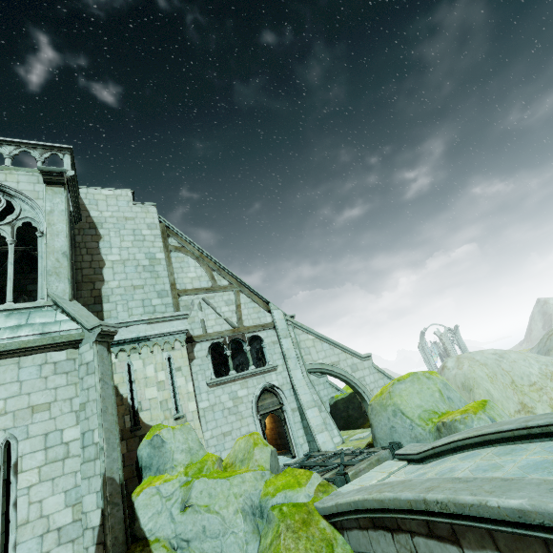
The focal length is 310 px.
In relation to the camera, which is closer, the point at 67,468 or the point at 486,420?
the point at 67,468

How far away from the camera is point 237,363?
72.4 feet

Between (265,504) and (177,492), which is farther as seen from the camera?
(177,492)

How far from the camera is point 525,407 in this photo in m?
32.9

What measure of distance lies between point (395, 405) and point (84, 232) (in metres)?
14.4

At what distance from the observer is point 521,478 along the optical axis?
367 cm

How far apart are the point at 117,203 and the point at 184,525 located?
1332cm

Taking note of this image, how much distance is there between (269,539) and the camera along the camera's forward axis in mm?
6459

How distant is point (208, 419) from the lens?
12.7m

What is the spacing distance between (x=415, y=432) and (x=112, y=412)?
897 cm

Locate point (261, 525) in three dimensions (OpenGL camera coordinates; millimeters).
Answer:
(-329, -5773, -7005)

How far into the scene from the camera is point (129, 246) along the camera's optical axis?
559 inches

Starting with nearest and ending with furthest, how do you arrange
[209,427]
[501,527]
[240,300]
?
[501,527] < [209,427] < [240,300]

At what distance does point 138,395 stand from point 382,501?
9374 mm

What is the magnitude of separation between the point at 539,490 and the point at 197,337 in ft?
41.4

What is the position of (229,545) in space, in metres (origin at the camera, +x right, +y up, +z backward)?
(-1.01, -5.88, -6.62)

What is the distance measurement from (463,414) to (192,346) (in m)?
10.6

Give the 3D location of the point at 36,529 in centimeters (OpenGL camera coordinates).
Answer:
(-508, -539, -663)

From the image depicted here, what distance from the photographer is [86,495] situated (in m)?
7.09

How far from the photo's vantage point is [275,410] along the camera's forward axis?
1414 cm

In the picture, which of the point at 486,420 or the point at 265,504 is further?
the point at 486,420

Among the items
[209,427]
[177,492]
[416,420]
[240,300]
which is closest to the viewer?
[177,492]

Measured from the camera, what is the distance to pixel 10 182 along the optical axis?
10.6m
